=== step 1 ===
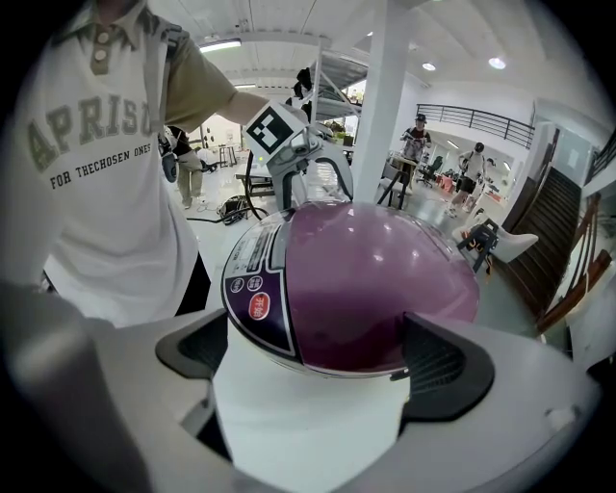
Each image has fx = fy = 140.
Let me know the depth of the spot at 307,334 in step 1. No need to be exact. Around 9 cm.
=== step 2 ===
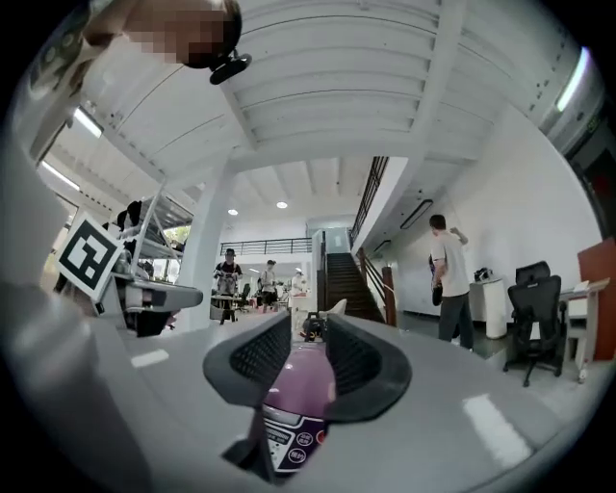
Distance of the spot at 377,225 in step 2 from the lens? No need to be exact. Looks like 326 cm.
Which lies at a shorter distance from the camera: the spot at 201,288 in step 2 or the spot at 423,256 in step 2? Pretty sure it's the spot at 201,288 in step 2.
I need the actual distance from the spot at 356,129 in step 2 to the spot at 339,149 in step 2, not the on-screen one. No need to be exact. 36 cm or so.
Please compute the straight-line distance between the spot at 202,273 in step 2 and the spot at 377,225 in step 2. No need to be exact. ~341 cm
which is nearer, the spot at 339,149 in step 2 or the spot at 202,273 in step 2 That would be the spot at 202,273 in step 2.
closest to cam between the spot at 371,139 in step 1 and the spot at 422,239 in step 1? That would be the spot at 422,239 in step 1.
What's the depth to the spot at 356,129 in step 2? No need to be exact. Approximately 141 cm.
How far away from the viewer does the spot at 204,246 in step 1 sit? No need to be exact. Somewhere near 162 cm.
